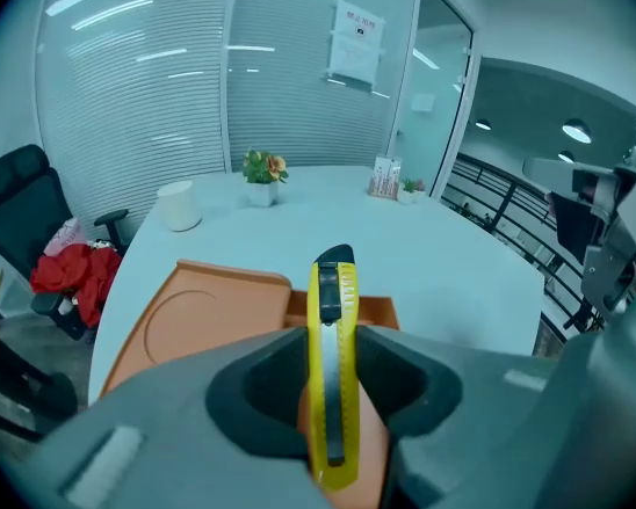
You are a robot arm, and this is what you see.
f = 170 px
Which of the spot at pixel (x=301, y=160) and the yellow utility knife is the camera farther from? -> The spot at pixel (x=301, y=160).
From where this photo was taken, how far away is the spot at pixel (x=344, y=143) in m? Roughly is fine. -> 0.96 m.
